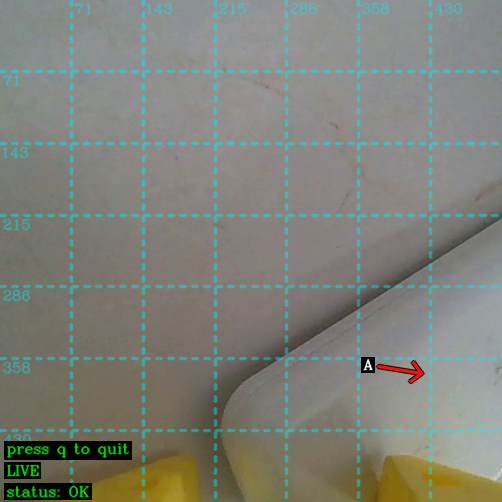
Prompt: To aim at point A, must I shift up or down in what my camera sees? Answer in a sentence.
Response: Move up in the image.

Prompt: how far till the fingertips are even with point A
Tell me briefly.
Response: Around 1.4 cm forward.

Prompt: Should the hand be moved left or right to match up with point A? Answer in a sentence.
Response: I'd say right.

